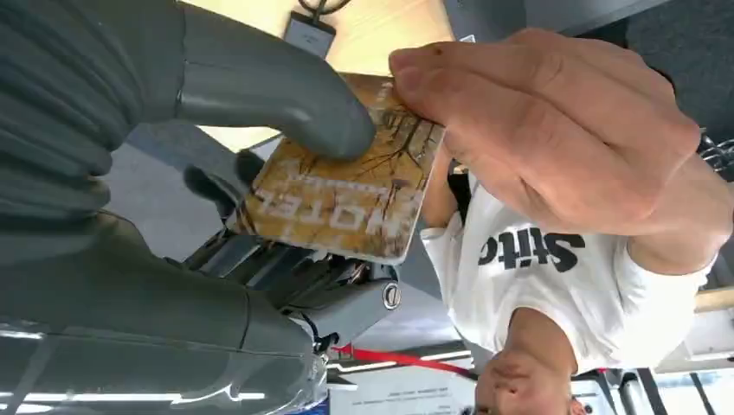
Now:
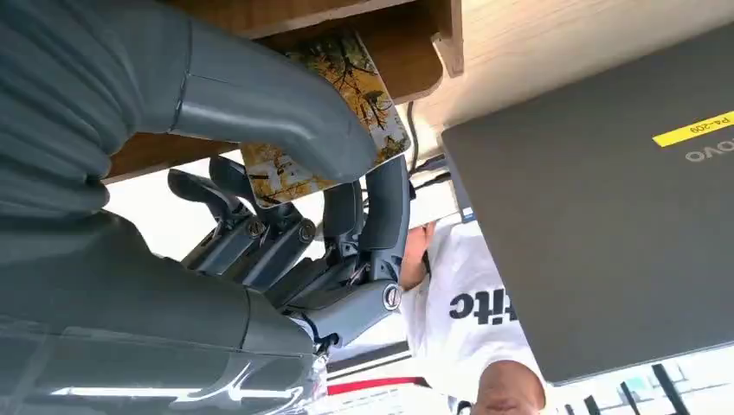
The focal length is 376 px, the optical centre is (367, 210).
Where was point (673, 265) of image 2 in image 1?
out of view
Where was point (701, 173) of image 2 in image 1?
out of view
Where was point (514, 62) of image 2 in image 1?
out of view
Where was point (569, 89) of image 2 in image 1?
out of view
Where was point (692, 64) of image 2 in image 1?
out of view
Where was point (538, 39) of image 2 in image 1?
out of view
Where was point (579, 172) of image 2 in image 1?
out of view
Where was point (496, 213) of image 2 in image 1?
out of view
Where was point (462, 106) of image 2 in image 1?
out of view
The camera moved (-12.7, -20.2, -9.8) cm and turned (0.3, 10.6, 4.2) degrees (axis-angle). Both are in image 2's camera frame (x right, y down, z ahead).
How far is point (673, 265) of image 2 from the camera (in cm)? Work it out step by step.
In image 1: out of view, so can't triangulate
Depth ≈ 22.2 cm
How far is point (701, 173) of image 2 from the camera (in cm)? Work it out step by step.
In image 1: out of view, so can't triangulate
Depth ≈ 25.3 cm
